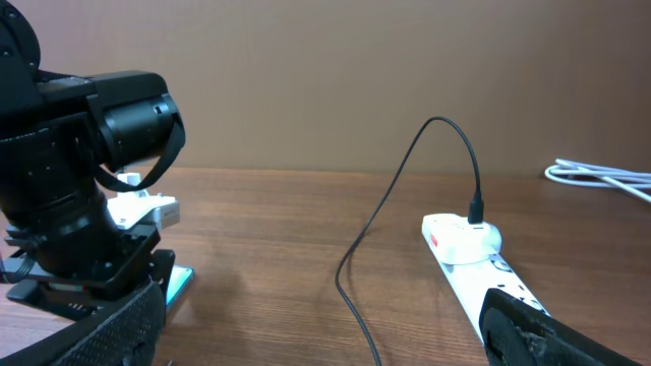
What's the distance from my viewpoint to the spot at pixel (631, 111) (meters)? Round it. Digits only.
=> 0.55
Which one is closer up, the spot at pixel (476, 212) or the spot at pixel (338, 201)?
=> spot at pixel (476, 212)
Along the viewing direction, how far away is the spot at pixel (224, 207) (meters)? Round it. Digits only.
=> 0.53
